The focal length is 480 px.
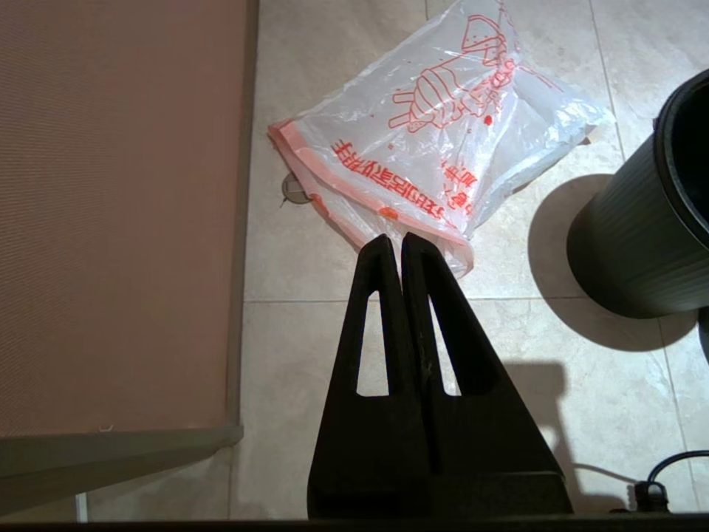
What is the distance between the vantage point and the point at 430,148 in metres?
0.732

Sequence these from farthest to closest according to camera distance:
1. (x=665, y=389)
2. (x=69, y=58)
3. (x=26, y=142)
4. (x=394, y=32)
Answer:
(x=394, y=32) > (x=665, y=389) > (x=69, y=58) > (x=26, y=142)

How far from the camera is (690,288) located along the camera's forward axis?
20.91 inches

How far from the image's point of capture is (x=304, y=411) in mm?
634

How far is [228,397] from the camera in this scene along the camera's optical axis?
1.877ft

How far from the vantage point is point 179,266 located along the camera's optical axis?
44.4 centimetres

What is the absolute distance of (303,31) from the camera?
2.810 feet

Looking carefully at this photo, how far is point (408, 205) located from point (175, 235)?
0.361 m

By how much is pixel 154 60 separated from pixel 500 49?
583mm

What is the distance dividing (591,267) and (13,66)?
0.662 metres

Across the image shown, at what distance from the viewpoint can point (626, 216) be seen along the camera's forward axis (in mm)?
548

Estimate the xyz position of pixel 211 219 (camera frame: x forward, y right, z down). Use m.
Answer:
(0.544, -0.161, -0.053)

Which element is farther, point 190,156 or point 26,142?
point 190,156

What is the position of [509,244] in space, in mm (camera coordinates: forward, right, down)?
(729, 237, -33)

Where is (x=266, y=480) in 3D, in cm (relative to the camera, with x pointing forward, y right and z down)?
(61.2, -11.2, 27.6)

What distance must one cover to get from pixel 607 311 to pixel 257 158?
0.574m

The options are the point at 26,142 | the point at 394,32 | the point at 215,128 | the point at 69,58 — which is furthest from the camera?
the point at 394,32

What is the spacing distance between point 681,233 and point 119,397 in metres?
0.516

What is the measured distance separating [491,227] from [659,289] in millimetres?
245

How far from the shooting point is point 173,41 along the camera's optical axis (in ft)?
1.479

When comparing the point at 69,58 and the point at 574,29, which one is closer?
the point at 69,58

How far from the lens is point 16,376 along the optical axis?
238 millimetres
